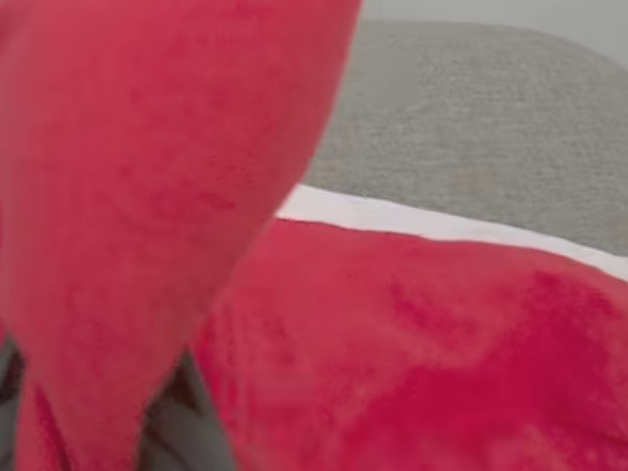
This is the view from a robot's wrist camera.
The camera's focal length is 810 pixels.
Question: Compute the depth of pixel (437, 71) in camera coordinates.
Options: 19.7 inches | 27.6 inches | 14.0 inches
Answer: 14.0 inches

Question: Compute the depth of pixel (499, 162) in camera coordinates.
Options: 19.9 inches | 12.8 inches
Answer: 12.8 inches

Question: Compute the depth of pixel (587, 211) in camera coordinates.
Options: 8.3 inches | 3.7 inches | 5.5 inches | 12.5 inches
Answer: 12.5 inches

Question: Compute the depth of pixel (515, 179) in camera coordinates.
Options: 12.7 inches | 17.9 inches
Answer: 12.7 inches

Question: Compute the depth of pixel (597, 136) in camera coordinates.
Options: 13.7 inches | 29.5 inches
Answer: 13.7 inches

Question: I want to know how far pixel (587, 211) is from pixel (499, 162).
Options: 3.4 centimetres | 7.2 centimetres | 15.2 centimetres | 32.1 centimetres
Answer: 3.4 centimetres

